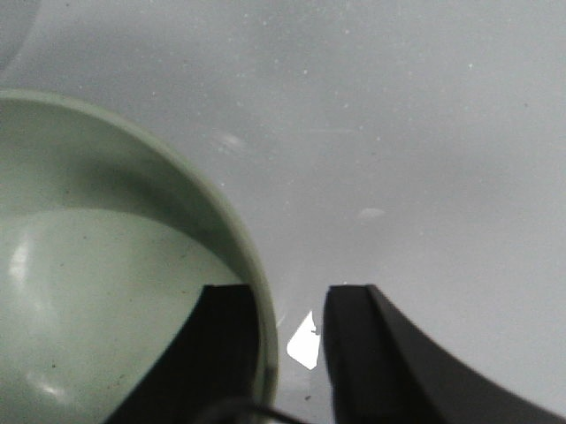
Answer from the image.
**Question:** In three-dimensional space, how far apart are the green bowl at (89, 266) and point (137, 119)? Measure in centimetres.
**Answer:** 5.7 cm

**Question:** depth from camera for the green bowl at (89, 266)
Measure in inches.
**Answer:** 6.4 in

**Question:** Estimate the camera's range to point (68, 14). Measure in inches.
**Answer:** 6.4 in

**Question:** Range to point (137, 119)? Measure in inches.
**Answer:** 6.4 in

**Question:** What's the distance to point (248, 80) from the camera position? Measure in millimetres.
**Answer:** 159 mm

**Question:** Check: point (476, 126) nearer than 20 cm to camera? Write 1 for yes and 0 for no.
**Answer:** 1

